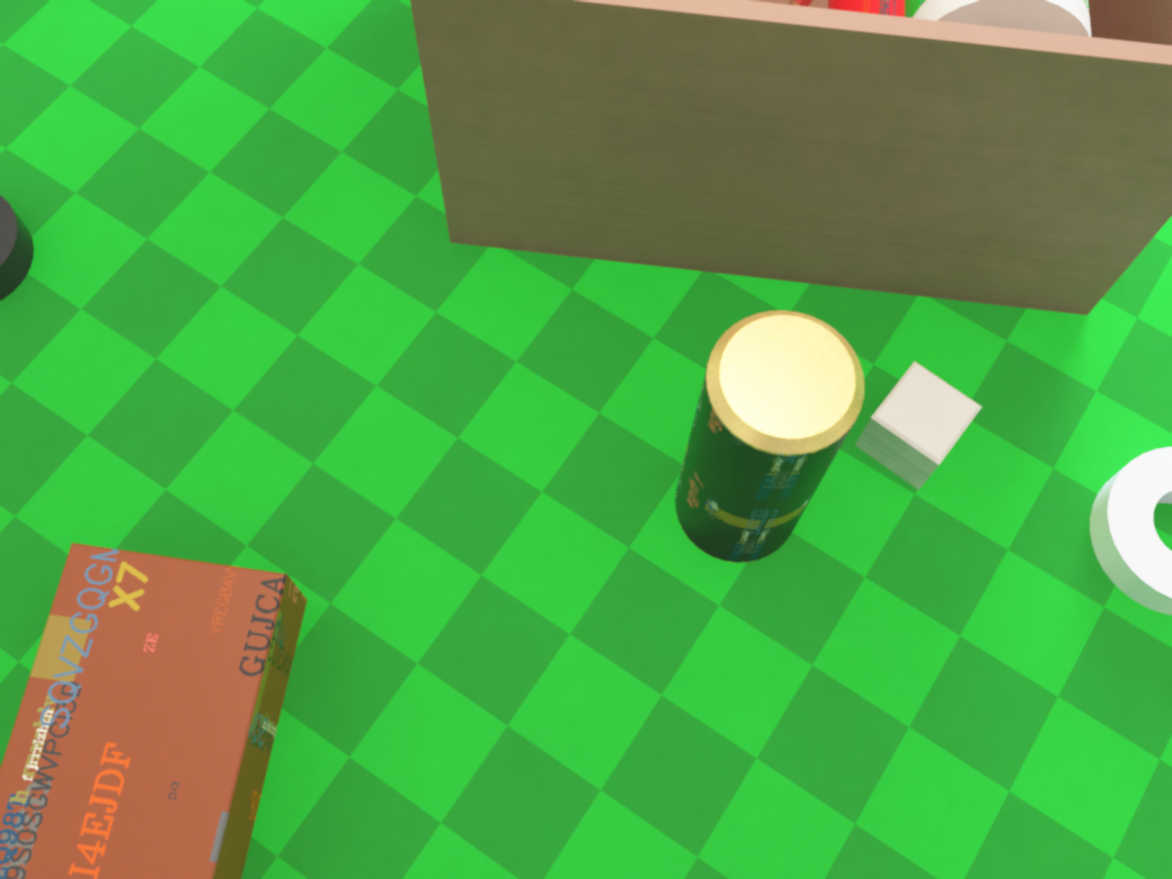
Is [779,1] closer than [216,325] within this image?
No

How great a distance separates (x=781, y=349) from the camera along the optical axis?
0.407m

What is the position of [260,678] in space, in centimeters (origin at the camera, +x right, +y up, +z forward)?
(-12.2, -9.0, 45.6)

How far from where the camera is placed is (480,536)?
0.521 metres

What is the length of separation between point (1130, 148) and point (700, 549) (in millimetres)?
227

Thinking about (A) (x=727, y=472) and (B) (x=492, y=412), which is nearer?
(A) (x=727, y=472)

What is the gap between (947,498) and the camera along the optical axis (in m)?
0.531

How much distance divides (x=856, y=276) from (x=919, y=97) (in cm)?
12.9

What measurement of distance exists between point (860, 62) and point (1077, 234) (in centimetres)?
14.3

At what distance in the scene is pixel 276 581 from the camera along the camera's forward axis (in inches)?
18.49

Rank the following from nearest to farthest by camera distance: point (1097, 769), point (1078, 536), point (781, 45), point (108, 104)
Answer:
point (781, 45) → point (1097, 769) → point (1078, 536) → point (108, 104)

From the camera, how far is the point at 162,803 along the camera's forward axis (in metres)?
0.438

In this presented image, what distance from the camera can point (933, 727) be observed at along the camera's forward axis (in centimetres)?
49.3

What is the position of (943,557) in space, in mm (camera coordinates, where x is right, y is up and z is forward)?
(153, -50, 521)

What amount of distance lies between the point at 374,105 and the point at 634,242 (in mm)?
156

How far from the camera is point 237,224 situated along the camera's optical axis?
0.577m

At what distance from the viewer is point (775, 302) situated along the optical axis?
0.566 m
